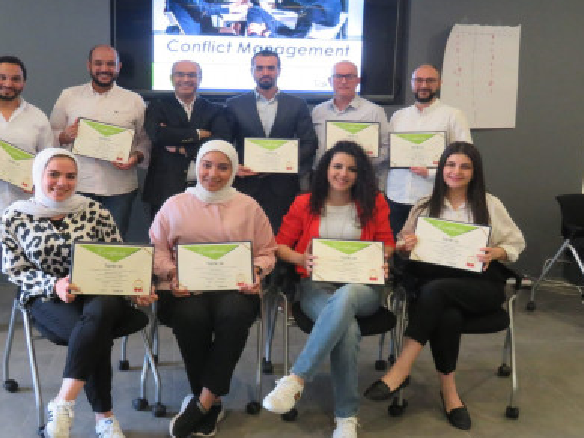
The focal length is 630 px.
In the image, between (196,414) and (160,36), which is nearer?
(196,414)

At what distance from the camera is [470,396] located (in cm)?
313

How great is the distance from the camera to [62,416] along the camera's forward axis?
2422mm

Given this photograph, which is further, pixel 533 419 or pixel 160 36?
pixel 160 36

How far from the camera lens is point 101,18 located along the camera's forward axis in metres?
4.26

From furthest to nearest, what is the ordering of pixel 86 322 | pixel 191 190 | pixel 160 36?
pixel 160 36
pixel 191 190
pixel 86 322

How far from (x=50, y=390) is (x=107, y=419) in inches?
24.4

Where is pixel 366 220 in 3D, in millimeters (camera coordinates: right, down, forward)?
(351, 6, 2974)

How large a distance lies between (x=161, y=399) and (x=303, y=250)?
3.15 feet

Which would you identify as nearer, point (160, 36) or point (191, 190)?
point (191, 190)

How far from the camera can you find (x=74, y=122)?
11.9 ft

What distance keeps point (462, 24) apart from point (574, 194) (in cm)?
146

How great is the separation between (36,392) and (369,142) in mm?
2195

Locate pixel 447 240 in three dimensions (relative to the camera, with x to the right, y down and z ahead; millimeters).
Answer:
(709, 94, 2889)

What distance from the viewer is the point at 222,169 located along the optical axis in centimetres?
279

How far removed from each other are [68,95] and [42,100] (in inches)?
30.3

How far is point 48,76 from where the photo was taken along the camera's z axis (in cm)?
429

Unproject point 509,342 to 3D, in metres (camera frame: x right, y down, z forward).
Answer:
(1.07, 0.60, 3.14)

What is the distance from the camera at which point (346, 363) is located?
2.69 metres

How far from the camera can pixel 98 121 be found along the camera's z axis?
3.62 m

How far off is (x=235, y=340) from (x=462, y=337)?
5.94 ft

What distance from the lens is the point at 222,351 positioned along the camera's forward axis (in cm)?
261

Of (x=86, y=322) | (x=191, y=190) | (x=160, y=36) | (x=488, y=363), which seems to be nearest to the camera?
(x=86, y=322)
